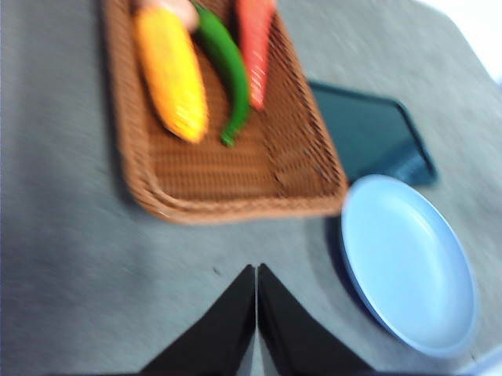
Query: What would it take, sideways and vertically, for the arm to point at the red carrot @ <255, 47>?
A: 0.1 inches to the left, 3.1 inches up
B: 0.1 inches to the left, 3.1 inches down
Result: A
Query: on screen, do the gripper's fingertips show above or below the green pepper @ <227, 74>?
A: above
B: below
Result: B
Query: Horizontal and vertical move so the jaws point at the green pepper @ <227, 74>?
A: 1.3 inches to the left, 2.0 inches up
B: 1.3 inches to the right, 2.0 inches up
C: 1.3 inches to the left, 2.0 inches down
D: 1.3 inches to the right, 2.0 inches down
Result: A
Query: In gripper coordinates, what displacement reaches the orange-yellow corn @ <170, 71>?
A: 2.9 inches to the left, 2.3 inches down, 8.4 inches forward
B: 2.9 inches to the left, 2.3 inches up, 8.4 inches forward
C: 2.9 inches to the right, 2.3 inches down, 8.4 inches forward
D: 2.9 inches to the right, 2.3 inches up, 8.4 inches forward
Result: B
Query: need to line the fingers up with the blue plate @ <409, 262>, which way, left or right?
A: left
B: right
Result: B
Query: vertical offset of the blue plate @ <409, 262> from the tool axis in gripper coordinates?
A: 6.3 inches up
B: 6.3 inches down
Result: B
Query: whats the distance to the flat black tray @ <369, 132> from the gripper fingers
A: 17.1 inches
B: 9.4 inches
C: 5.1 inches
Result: A
